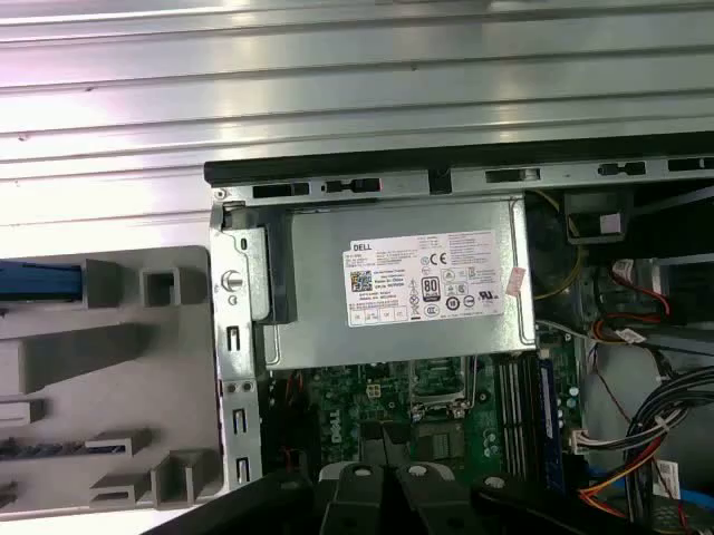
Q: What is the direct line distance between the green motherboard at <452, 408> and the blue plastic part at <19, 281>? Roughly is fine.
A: 0.32 m
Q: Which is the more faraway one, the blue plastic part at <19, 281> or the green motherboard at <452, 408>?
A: The green motherboard
